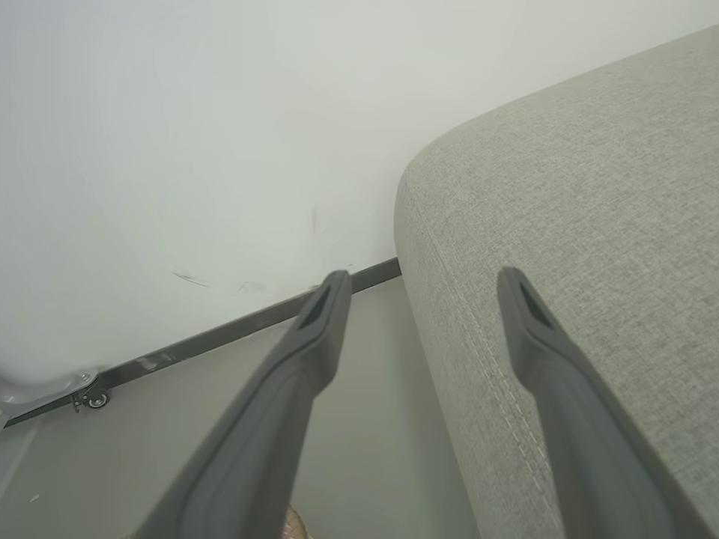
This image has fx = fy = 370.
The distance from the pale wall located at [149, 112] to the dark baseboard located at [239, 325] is 421 mm.
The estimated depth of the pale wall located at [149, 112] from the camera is 583 mm.
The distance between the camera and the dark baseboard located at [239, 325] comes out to 819 mm.
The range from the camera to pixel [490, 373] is 176 mm.
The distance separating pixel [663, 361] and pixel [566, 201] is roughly 106 mm.
